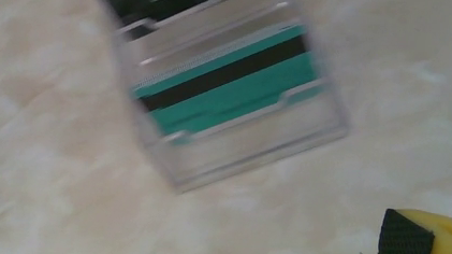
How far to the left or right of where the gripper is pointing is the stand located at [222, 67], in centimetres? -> right 2.5
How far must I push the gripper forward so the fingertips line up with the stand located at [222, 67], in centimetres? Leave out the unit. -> 12.6
